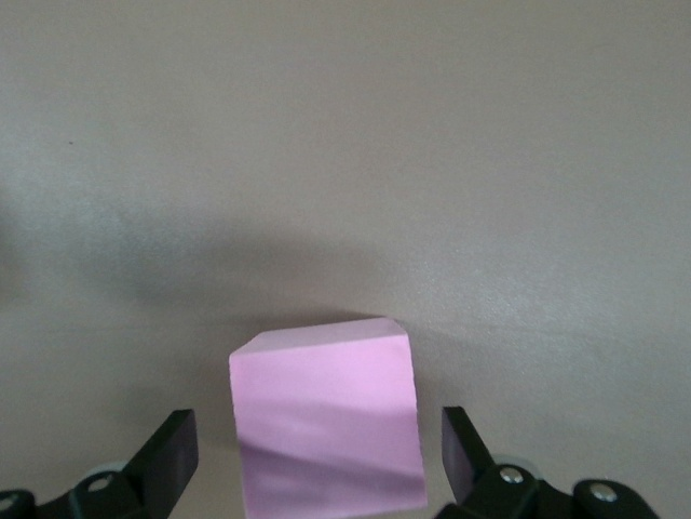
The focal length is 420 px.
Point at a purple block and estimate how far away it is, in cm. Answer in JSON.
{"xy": [325, 394], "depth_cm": 14.0}
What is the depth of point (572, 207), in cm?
20.4
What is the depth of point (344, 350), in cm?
14.1
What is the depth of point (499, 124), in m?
0.206
